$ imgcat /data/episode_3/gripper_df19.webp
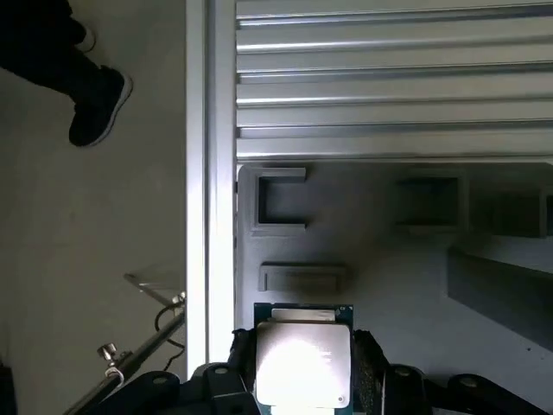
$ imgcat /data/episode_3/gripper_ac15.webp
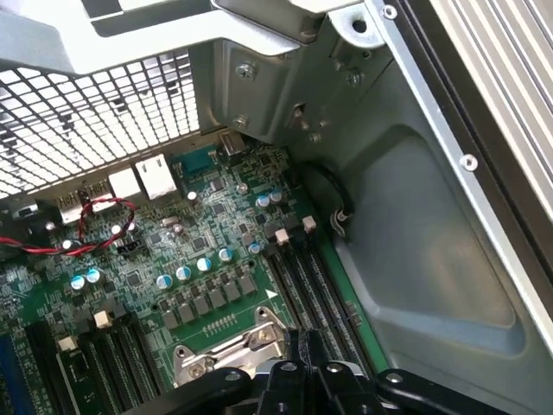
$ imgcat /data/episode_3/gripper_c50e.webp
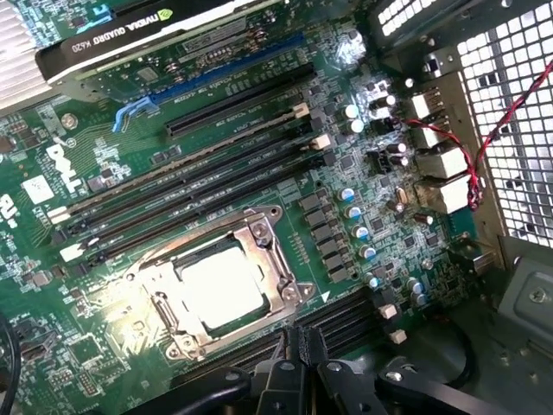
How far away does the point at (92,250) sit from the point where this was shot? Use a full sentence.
Measured from the camera, the point at (92,250) is 19.4 cm away.

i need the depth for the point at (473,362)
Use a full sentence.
Looking through the camera, the point at (473,362) is about 19.3 cm away.

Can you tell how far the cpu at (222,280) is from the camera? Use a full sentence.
From where the picture was taken, the cpu at (222,280) is about 20.6 cm away.

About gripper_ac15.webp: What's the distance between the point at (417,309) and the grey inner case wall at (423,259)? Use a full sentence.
The direct distance between the point at (417,309) and the grey inner case wall at (423,259) works out to 3.8 cm.

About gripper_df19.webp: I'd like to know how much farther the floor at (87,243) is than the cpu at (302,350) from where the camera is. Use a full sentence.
The floor at (87,243) is more remote from the camera than the cpu at (302,350) by 101.1 cm.

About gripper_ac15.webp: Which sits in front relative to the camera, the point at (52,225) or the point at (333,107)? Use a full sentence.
The nearer to the camera, of the point at (52,225) and the point at (333,107), is the point at (333,107).

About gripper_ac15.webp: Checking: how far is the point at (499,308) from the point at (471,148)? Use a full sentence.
As the crow flies, the point at (499,308) to the point at (471,148) is 6.4 cm.

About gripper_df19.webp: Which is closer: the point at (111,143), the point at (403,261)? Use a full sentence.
Checking the point at (111,143) against the point at (403,261), the one with less depth is the point at (403,261).

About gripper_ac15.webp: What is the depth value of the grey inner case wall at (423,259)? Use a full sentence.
The camera is separated from the grey inner case wall at (423,259) by 15.5 cm.

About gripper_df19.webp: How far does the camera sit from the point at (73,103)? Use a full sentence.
The picture puts the point at (73,103) at a depth of 117.3 cm.

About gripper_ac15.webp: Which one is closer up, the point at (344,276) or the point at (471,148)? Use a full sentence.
Of the point at (344,276) and the point at (471,148), the one in front from the camera's view is the point at (471,148).

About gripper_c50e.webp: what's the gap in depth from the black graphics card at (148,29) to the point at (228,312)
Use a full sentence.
How much farther the point at (228,312) is than the black graphics card at (148,29) from the camera: 9.0 cm.

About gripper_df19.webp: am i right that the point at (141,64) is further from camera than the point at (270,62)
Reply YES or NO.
YES

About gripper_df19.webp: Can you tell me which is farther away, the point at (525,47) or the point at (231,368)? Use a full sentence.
Depth comparison of the point at (525,47) and the point at (231,368): the farther is the point at (525,47).

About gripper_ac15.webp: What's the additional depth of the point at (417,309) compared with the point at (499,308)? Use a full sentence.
The point at (417,309) sits deeper in the scene than the point at (499,308), by 5.7 cm.

